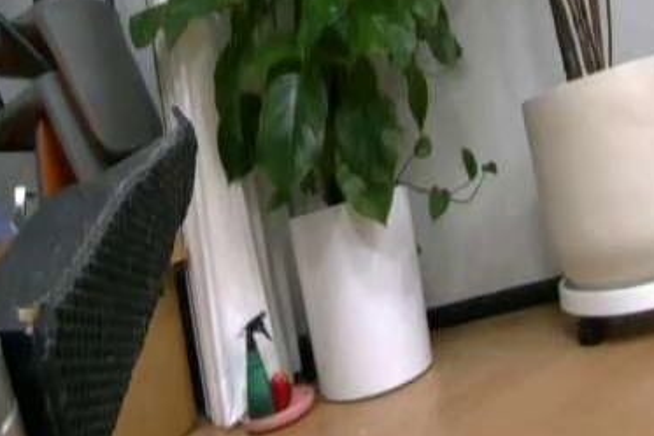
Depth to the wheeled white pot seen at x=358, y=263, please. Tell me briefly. Estimated at 160 cm.
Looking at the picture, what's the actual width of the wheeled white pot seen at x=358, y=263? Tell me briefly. Around 34 cm across.
